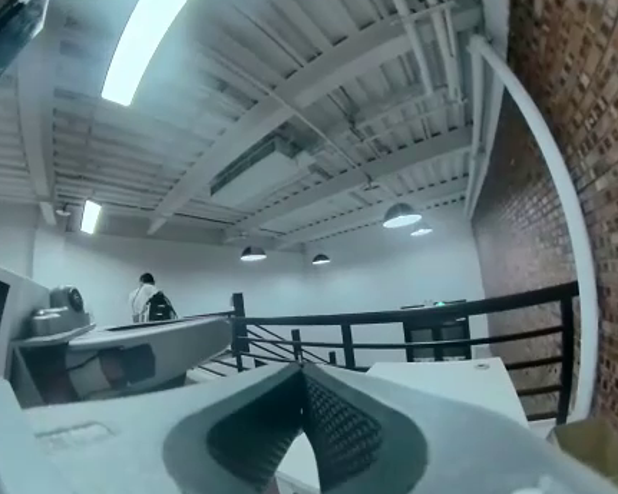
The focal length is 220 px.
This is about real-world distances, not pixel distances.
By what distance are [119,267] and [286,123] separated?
3.960 meters

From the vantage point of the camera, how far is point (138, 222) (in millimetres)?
3736

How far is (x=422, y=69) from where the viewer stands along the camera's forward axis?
49.62 inches

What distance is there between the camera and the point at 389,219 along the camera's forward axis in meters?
2.647

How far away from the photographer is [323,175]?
11.402ft

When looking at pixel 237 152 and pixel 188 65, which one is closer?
pixel 188 65

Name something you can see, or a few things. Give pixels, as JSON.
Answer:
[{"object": "person", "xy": [146, 297]}]

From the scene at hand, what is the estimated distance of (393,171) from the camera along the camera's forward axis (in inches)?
117.65

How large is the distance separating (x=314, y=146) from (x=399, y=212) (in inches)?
50.56

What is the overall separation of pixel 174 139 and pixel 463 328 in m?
7.901

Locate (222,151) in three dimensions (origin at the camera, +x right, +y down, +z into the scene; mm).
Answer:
(-930, -1054, 2164)

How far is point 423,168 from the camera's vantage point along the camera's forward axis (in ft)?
11.961

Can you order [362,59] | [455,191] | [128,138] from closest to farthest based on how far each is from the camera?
[362,59]
[128,138]
[455,191]

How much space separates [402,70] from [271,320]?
8.837ft

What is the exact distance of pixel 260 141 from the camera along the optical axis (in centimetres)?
243.4

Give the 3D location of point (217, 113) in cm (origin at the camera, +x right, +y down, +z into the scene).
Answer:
(-92.3, -136.7, 191.7)

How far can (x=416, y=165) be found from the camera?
287.0cm

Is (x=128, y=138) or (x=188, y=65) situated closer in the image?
(x=188, y=65)
